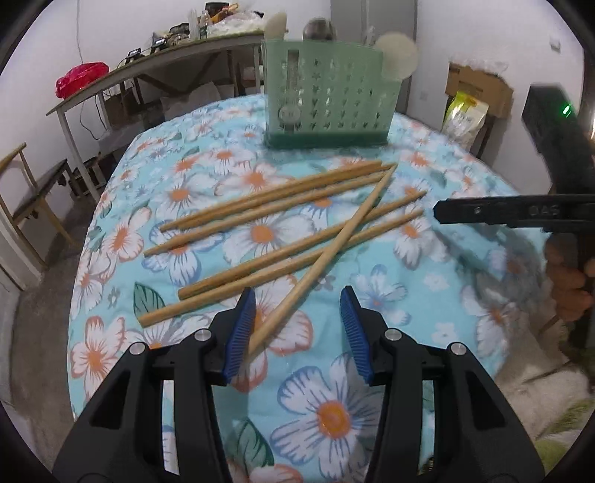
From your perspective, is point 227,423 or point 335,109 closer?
point 227,423

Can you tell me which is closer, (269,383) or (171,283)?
(269,383)

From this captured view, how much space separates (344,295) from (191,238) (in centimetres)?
11.7

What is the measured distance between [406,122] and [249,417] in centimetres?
45.6

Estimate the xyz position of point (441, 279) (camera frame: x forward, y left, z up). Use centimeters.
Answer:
(13.7, -10.0, -3.1)

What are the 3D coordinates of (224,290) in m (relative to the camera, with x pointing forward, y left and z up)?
(0.132, 0.046, -0.033)

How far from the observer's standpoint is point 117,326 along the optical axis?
109 millimetres

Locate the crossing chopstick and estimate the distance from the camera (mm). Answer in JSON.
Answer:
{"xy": [327, 253], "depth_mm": 145}

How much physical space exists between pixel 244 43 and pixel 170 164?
2.781 ft

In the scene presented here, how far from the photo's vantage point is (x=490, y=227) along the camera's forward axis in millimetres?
173

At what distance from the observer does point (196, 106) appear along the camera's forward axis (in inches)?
45.73

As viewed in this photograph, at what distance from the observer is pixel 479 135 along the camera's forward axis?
1.220m

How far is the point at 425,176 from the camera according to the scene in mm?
231

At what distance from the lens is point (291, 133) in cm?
26.3

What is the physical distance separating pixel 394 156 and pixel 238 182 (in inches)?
7.59

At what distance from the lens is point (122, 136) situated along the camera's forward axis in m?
0.852

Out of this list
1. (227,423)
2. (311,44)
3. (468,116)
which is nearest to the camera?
(227,423)

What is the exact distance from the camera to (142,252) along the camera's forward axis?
0.485 feet
